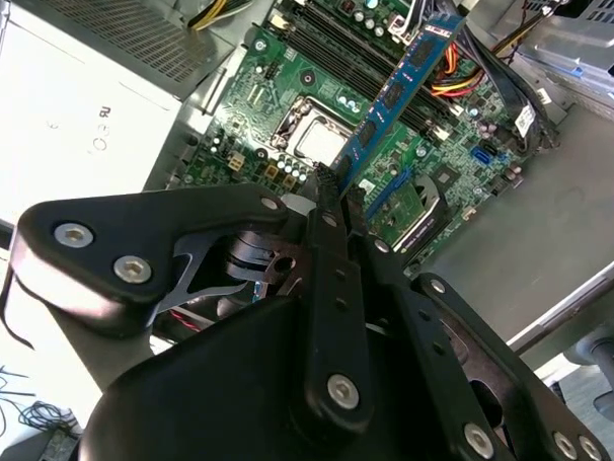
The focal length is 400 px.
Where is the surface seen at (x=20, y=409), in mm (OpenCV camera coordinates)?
(-1330, 833, 1841)

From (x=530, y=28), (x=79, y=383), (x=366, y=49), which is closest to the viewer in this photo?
(x=79, y=383)

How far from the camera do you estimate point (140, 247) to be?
78 millimetres

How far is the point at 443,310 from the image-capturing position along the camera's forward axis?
0.110 meters

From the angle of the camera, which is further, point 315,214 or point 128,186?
point 128,186

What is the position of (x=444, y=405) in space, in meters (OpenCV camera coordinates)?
(0.024, 0.030, 0.070)

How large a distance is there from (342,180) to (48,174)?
0.152 m

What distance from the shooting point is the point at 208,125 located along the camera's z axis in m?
0.331

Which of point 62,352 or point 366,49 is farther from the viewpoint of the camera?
point 366,49

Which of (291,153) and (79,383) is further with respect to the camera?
(291,153)

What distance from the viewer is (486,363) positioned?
0.324ft

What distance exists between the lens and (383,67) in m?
0.299

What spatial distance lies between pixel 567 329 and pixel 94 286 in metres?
0.254

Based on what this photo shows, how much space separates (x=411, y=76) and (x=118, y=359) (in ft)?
0.438

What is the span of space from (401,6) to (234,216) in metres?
0.250

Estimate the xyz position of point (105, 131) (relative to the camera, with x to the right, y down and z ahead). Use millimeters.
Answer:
(-96, -47, 188)

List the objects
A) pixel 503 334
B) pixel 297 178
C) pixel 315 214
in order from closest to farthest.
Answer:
pixel 315 214, pixel 503 334, pixel 297 178

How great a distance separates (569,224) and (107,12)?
31.9cm

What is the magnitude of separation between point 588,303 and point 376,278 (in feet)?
0.606

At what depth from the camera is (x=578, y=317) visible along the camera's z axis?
0.228 meters

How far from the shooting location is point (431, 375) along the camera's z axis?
0.075 m

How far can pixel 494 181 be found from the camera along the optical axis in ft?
1.135

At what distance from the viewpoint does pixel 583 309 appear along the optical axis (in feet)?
0.743
